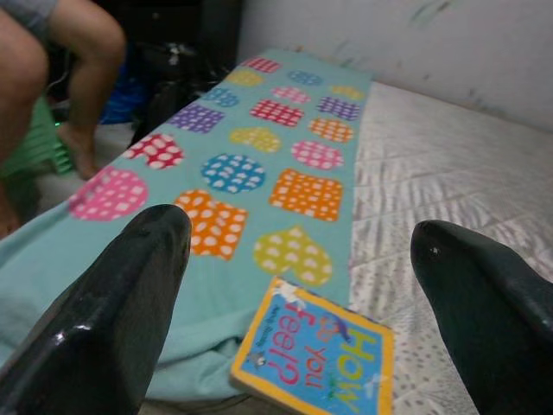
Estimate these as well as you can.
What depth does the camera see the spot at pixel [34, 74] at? 0.740 metres
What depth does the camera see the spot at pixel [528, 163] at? 1.083 metres
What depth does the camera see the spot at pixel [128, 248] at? 0.071 metres
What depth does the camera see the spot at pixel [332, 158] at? 0.850 metres
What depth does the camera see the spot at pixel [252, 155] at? 0.790 metres
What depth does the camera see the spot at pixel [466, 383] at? 0.076 metres
